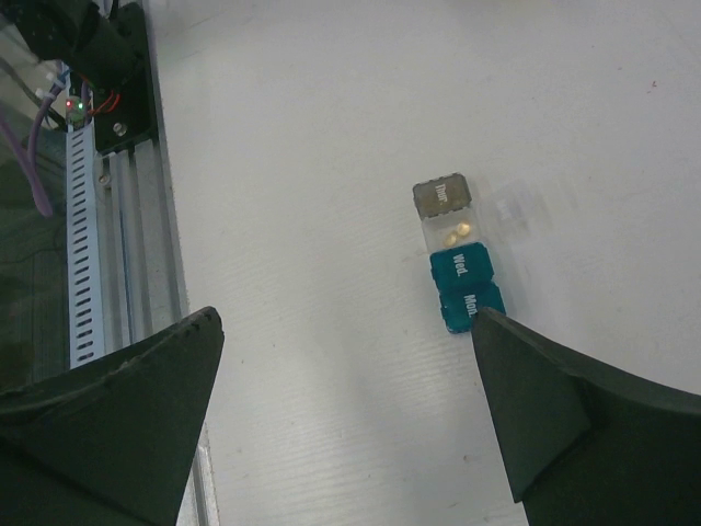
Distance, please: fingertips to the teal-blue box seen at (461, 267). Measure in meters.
About 0.164 m.

